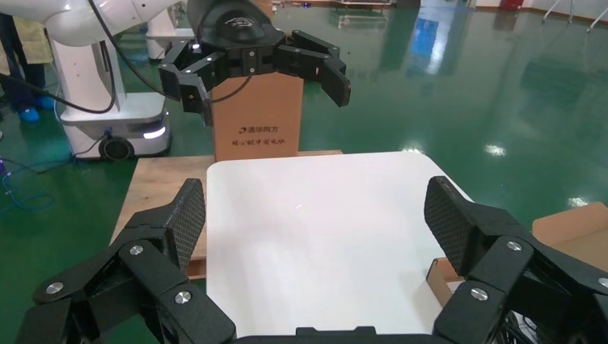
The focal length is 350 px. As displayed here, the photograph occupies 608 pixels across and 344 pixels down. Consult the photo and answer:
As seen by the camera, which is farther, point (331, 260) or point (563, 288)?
point (331, 260)

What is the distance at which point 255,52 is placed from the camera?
1.012 ft

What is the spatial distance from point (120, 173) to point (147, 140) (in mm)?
241

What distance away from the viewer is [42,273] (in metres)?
1.372

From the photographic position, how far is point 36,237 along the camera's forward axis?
153.6 cm

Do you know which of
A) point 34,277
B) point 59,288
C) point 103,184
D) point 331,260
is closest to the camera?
point 59,288

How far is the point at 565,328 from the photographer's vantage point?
95 mm

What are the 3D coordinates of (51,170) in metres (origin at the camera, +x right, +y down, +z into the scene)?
(-1.451, -0.007, 1.975)

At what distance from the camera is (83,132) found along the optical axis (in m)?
1.940

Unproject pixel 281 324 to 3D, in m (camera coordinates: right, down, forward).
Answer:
(-0.034, 0.229, 0.531)

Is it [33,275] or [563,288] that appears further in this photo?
[33,275]

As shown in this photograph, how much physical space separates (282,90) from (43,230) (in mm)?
1266

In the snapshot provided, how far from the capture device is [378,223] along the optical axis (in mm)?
712

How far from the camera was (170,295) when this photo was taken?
8.2 cm

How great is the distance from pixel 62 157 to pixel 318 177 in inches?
77.07

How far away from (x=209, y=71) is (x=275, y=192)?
51.5 cm

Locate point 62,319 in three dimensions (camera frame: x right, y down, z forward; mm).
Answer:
(-54, 33, 77)

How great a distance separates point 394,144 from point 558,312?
2.250 meters

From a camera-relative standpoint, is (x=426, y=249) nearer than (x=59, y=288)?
No

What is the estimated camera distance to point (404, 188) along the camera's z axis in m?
0.806

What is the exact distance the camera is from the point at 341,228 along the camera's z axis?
27.58 inches

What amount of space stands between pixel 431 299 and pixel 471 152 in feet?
6.220

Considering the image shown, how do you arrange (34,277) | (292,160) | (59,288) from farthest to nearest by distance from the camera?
(34,277) > (292,160) > (59,288)
